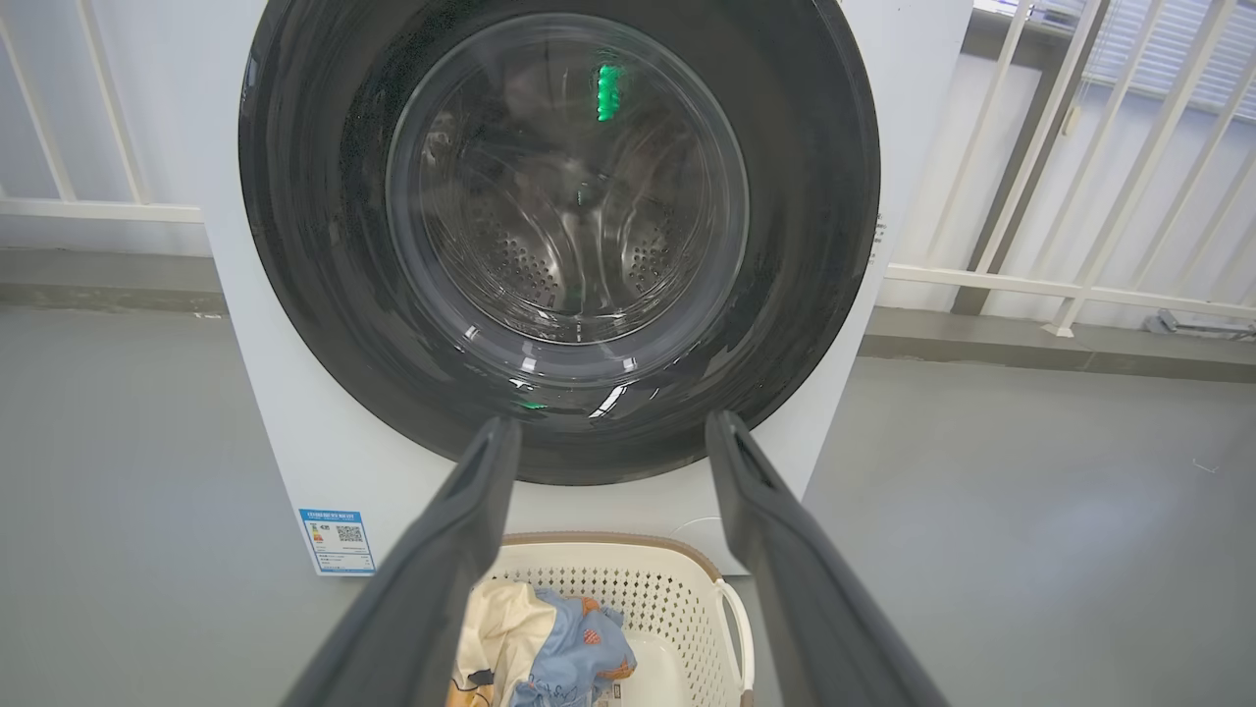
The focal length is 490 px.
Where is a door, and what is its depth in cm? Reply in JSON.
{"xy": [814, 197], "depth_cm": 35.8}
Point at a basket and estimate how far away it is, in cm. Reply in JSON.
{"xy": [628, 579], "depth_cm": 53.4}
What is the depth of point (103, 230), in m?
1.129
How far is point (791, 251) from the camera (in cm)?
38.2
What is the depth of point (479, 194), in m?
0.418
